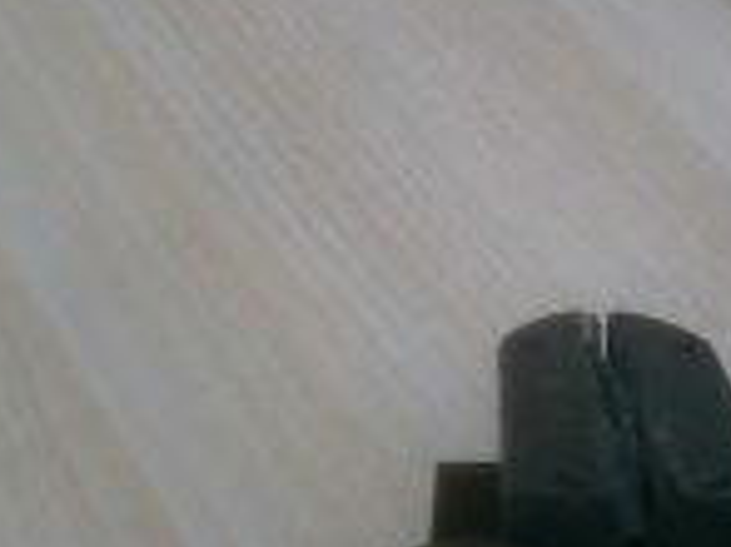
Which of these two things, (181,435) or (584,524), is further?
(181,435)

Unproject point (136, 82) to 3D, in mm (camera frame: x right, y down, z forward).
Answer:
(-31, -27, 157)

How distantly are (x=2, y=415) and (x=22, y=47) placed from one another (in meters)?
0.056

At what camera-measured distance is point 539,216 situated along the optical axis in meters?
0.137

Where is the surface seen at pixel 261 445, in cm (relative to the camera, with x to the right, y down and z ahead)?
(-1.2, 2.1, 13.1)

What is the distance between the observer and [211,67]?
0.513ft

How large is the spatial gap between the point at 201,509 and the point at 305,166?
0.154 ft

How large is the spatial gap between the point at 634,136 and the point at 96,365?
0.074m

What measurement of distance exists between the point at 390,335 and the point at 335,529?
0.025 m

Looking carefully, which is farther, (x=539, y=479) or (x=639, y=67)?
(x=639, y=67)

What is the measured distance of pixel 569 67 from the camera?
146 mm

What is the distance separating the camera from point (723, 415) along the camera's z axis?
83 millimetres

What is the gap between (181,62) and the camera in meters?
0.158

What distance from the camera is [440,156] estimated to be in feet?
0.472

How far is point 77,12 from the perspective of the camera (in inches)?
6.50

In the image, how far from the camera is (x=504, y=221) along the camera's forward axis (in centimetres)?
13.8

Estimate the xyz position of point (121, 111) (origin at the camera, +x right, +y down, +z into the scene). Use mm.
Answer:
(-33, -22, 156)

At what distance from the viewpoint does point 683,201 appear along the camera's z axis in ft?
0.441

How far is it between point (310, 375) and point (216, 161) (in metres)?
0.034

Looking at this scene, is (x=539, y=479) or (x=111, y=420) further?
(x=111, y=420)

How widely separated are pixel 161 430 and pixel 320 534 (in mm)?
24
